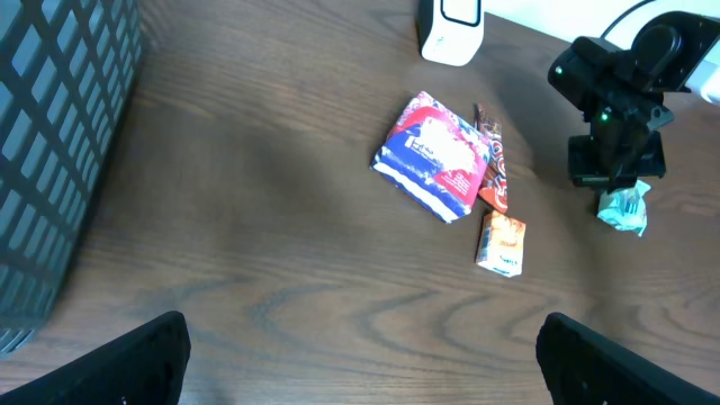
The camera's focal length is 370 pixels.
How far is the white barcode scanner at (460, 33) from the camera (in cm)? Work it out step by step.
Real size ≈ 9.5 cm
Endpoints: (419, 33), (483, 33)
Size in pixels = 483 − 419 = 64 px
Depth = focal length × real size ÷ size in pixels = 370 × 9.5 ÷ 64 = 54.9 cm
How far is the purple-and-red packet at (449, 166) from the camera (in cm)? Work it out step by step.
Real size ≈ 13.8 cm
Endpoints: (394, 127), (479, 188)
Size in pixels = √((479 − 394)² + (188 − 127)²) = 105 px
Depth = focal length × real size ÷ size in pixels = 370 × 13.8 ÷ 105 = 48.6 cm
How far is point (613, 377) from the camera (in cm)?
6.7
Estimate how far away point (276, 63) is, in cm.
47.8
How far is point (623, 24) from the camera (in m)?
0.694
